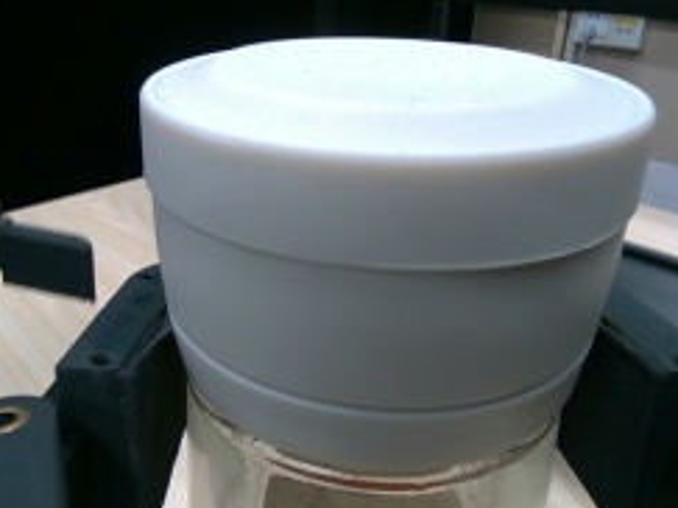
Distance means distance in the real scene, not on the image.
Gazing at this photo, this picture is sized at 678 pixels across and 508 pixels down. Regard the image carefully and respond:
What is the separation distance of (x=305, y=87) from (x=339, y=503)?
4.7 centimetres

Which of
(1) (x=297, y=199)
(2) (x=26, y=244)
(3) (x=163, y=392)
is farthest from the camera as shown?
(2) (x=26, y=244)

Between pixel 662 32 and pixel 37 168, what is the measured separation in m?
1.481

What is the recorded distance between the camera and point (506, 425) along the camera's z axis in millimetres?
69

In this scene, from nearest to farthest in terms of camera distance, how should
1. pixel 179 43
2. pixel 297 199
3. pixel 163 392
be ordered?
pixel 297 199
pixel 163 392
pixel 179 43

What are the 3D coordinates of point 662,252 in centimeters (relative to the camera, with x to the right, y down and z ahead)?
(24.2, -0.1, 46.7)

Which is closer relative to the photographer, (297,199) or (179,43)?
(297,199)

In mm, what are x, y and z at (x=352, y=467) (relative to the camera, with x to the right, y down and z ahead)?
(1, 24, 67)

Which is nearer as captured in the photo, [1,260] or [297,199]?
[297,199]

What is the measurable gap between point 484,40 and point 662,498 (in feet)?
6.113

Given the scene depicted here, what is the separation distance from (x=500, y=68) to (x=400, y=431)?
0.046 metres

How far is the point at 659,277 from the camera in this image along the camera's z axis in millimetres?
426

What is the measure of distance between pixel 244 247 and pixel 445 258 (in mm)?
19

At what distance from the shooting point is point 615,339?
79 mm

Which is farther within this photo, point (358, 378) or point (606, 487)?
point (606, 487)

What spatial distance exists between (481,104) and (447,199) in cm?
1.5

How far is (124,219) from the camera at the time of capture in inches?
19.43

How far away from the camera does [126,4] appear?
1.315 metres

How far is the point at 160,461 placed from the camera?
0.080m

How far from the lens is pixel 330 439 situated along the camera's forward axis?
0.065 meters

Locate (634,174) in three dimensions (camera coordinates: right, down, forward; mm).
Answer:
(30, -8, 62)

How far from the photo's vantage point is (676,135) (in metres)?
1.529

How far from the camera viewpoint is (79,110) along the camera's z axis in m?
1.324
